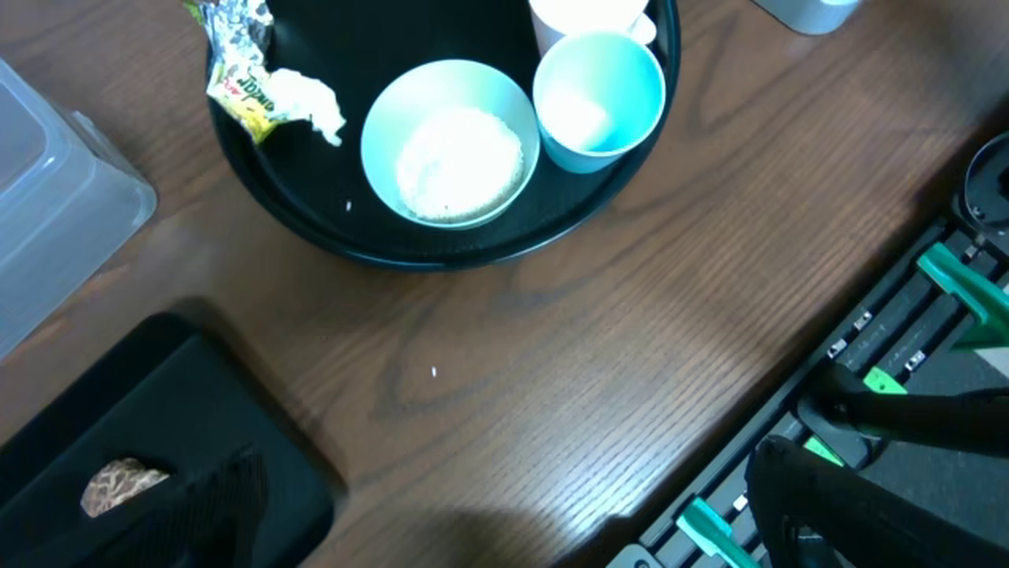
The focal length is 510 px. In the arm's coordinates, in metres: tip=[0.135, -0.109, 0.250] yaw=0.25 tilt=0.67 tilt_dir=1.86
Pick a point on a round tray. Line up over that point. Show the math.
Round tray: pixel (352, 44)
Spot straight below the gripper: (518, 415)
Error right in the picture ≈ -0.133 m
Error up in the picture ≈ 0.286 m
Picture right, in the arm's axes = (cos(yaw), sin(yaw)) = (cos(0.25), sin(0.25)) = (0.969, 0.247)
Picture up, in the arm's axes = (-sin(yaw), cos(yaw)) = (-0.247, 0.969)
Move = error right × picture right + error up × picture up = -0.133 × (0.969, 0.247) + 0.286 × (-0.247, 0.969) = (-0.200, 0.244) m
Target = tip + move = (0.135, -0.109) + (-0.200, 0.244) = (-0.065, 0.135) m
Distance to move = √((-0.200)² + 0.244²) = 0.315 m
Already lined up (within 0.02 m)? 0.315 ≥ 0.02, so no
